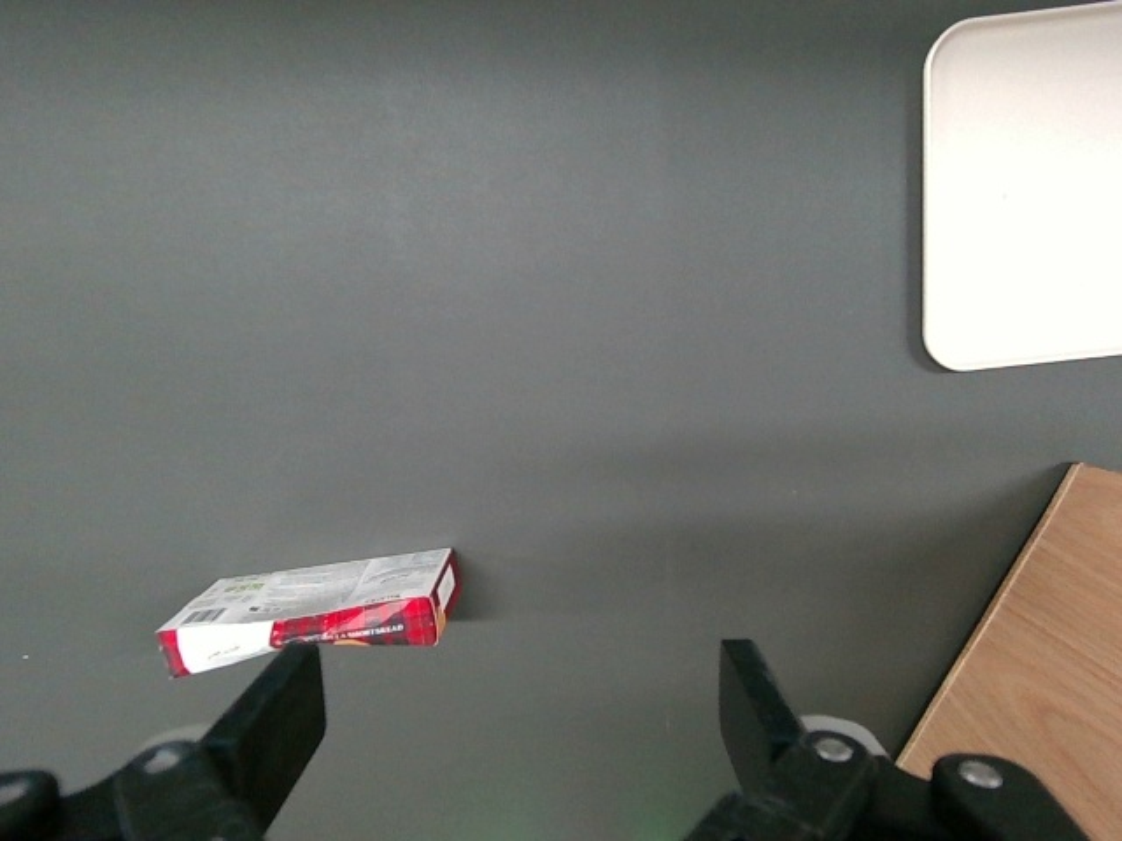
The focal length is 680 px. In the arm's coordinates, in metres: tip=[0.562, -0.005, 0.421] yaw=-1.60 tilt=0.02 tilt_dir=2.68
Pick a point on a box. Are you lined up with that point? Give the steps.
Box: at (316, 610)
Where the gripper would land: (552, 401)
Gap right in the picture ≈ -0.180 m
Gap up in the picture ≈ -0.147 m
Picture right, in the arm's axes = (cos(yaw), sin(yaw)) = (cos(-1.60), sin(-1.60)) = (-0.029, -1.000)
Picture up, in the arm's axes = (-sin(yaw), cos(yaw)) = (1.000, -0.029)
Move = gap right * picture right + gap up * picture up = -0.180 * (-0.029, -1.000) + (-0.147) * (1.000, -0.029) = (-0.142, 0.184) m
Goal = tip + move = (0.562, -0.005) + (-0.142, 0.184) = (0.420, 0.179) m
Distance to move = sqrt((-0.142)^2 + 0.184^2) = 0.232 m
Lined up (within 0.02 m)? 0.232 >= 0.02, so no
